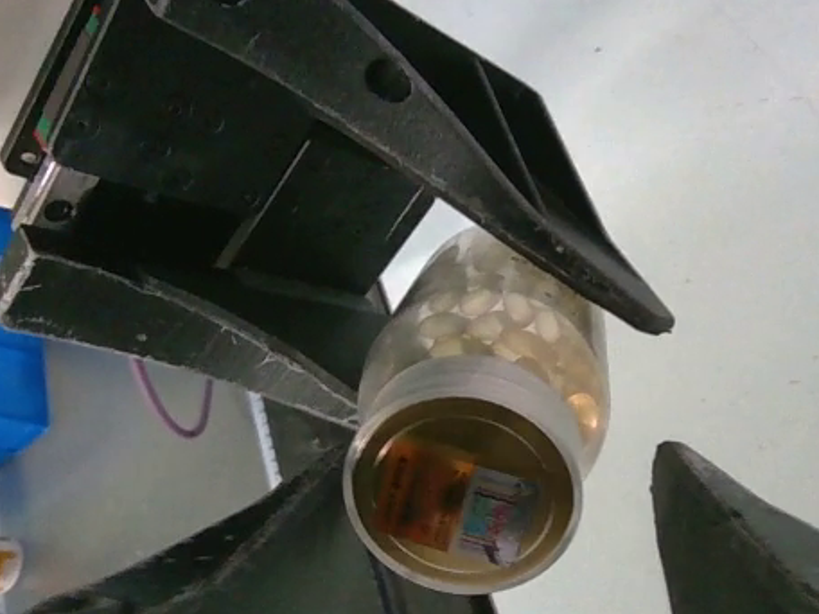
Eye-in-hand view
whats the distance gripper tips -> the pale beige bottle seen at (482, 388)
32 mm

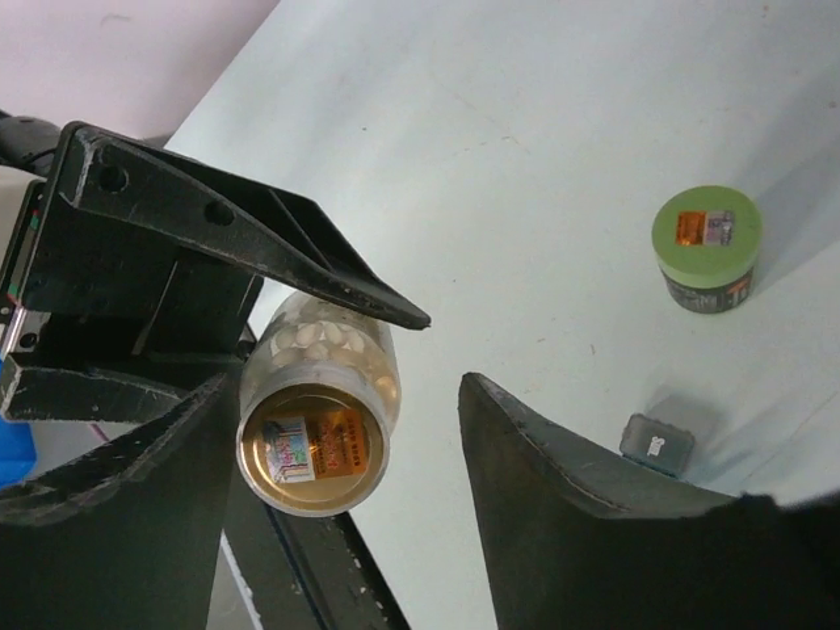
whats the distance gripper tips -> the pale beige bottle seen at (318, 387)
12 mm

